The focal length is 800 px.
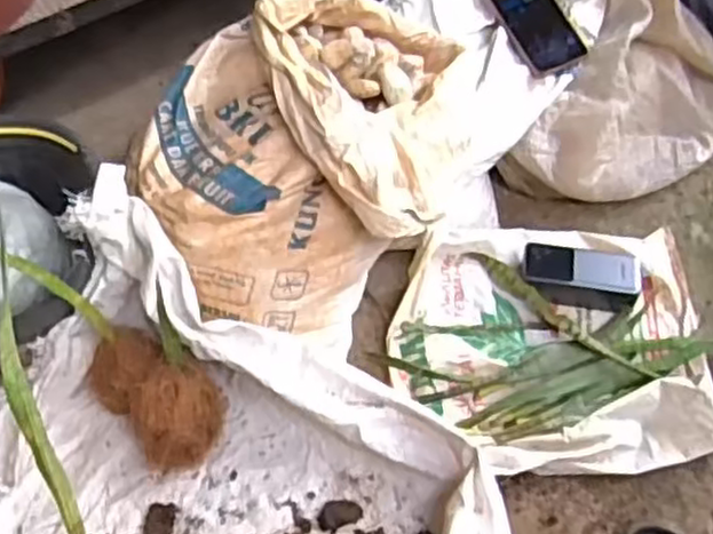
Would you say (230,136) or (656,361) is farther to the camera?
(656,361)

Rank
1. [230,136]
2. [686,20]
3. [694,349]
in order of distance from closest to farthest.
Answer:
[230,136] < [694,349] < [686,20]

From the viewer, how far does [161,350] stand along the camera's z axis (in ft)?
2.785

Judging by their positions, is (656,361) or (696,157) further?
(696,157)

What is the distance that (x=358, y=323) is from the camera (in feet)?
3.112

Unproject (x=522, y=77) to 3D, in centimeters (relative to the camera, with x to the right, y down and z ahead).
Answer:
(20.7, -23.9, 99.3)

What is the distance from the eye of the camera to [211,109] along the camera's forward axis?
0.867 metres

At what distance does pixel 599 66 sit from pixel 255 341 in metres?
0.547

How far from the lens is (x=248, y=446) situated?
899 millimetres

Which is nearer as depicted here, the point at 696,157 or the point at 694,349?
the point at 694,349

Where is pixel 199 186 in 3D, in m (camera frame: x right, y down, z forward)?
(-0.161, -0.083, 0.810)

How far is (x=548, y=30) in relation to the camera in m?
1.011

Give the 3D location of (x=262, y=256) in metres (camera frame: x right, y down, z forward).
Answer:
(-0.096, -0.013, 0.818)

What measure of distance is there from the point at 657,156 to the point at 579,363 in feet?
0.968

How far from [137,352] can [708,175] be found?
0.746 meters

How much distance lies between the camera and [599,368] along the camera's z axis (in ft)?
2.990

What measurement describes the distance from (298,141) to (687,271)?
0.500m

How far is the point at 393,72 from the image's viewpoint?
89.5 centimetres

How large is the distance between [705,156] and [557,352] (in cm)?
34.3

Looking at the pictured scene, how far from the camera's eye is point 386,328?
0.953 metres

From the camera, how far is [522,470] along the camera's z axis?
858mm

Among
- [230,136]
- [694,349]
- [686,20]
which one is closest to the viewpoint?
[230,136]

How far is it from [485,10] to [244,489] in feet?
2.137
